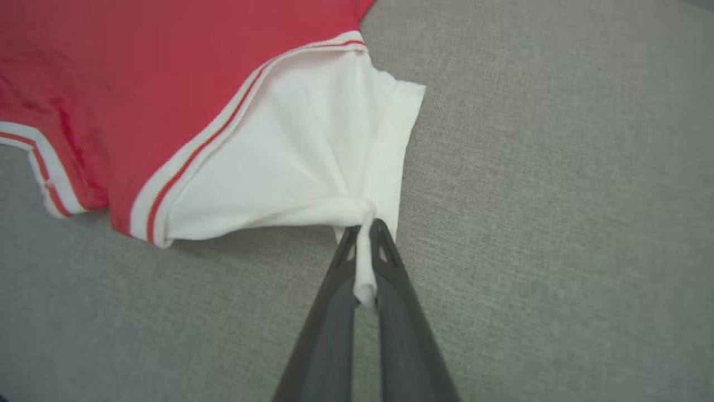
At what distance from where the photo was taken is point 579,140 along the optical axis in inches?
5.89

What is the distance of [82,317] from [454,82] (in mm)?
233

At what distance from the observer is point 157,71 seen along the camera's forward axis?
152mm

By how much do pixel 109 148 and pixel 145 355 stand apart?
103 millimetres

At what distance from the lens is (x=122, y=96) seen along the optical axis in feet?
0.479

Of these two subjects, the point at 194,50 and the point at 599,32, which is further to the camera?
the point at 599,32

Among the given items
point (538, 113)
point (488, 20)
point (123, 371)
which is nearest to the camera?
point (123, 371)

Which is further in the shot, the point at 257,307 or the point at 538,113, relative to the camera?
the point at 538,113

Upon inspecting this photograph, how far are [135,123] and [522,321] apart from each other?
0.694 feet

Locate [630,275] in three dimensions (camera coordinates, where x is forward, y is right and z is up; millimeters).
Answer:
(123, 130, -36)

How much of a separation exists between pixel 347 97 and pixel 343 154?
0.109 feet

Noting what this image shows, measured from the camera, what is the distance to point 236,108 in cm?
13.2

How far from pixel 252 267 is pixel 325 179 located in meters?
0.055

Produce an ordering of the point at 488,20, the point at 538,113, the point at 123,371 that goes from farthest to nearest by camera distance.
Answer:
the point at 488,20 → the point at 538,113 → the point at 123,371

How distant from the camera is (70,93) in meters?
0.147

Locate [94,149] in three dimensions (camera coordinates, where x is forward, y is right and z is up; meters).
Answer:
(0.138, -0.136, 0.026)

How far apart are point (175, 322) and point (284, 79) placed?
0.127m

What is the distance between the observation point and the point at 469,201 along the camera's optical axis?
0.446ft

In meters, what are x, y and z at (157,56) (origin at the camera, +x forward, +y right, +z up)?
(0.155, -0.115, 0.084)

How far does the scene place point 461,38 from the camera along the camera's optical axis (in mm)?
180

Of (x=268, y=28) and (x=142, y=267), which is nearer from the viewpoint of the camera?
(x=142, y=267)

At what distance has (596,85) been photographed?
6.58 inches

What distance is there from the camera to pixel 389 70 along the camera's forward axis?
0.167 meters
